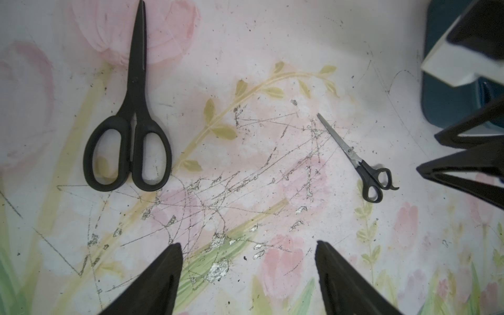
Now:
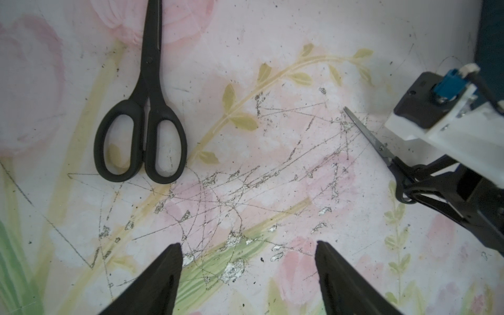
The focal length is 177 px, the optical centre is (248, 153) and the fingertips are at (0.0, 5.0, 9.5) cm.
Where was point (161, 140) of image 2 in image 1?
[147, 151]
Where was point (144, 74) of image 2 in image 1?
[130, 92]
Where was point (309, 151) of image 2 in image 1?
[284, 156]
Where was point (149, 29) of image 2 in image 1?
[135, 52]
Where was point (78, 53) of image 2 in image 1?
[68, 75]
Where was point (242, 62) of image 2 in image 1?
[221, 79]
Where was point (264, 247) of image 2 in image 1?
[246, 246]
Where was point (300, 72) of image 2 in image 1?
[273, 86]
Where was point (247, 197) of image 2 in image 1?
[229, 200]
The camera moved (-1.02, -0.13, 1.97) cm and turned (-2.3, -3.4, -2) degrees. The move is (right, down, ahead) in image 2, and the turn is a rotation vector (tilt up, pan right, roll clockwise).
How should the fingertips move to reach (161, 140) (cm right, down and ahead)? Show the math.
Same point in image 1: (147, 151)
Lens distortion: small
With the camera's turn undone = (147, 151) rotated by (2.3, 3.4, 2) degrees = (161, 141)
Parallax in y = 141 - 140 = 1 px, too small to triangulate
Estimated depth ≈ 16.3 cm
Right of the camera = (x - centre x) * depth / focal length = (161 - 248) * 16.3 / 177 = -8.0 cm
Down from the camera = (y - centre y) * depth / focal length = (140 - 153) * 16.3 / 177 = -1.2 cm
Offset = (right, down, depth) - fingertips = (-8.0, -1.2, 16.3) - (0.0, 5.0, 9.5) = (-8.0, -6.2, 6.8) cm
Is that point where the fingertips would close? no
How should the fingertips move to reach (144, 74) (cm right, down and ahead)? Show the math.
Same point in image 1: (130, 92)
Lens distortion: small
With the camera's turn undone = (130, 92) rotated by (2.3, 3.4, 2) degrees = (145, 82)
Parallax in y = 82 - 74 = 8 px, too small to triangulate
Estimated depth ≈ 15.2 cm
Right of the camera ≈ -9.0 cm
Down from the camera ≈ -6.3 cm
Offset = (right, down, depth) - fingertips = (-9.0, -6.3, 15.2) - (0.0, 5.0, 9.5) = (-9.0, -11.3, 5.7) cm
Is that point where the fingertips would close? no
